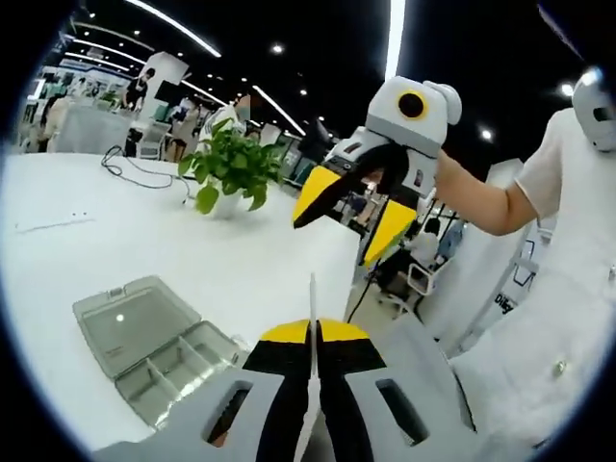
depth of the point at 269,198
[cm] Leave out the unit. 130.3
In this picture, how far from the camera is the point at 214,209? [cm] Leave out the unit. 59.3
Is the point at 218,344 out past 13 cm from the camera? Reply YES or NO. YES
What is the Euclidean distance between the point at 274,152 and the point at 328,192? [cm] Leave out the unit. 57.4
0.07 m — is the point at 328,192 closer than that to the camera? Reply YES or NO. NO
